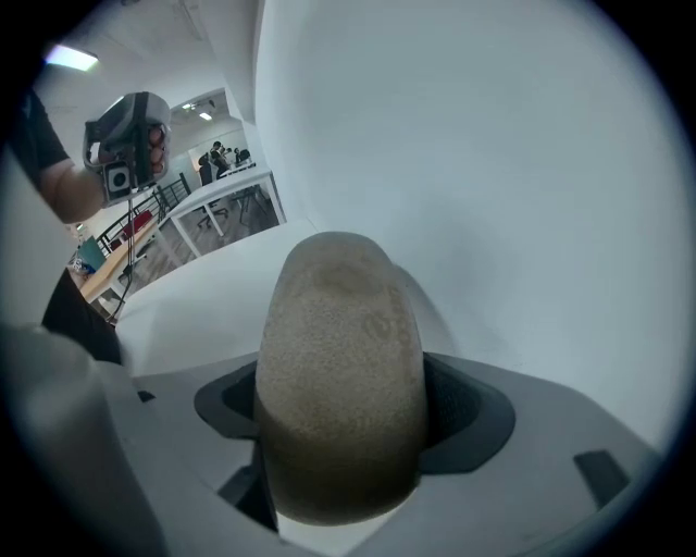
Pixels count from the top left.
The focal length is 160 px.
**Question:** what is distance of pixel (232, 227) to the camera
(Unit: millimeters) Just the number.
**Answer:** 2370

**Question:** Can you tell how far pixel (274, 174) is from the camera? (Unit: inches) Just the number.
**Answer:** 48.3

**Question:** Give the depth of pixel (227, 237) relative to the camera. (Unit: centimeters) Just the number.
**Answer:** 215.0

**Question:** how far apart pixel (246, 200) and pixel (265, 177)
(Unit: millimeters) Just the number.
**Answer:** 1880

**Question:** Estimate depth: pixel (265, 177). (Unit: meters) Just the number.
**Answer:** 1.296

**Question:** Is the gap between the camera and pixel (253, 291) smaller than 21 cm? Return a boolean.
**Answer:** false

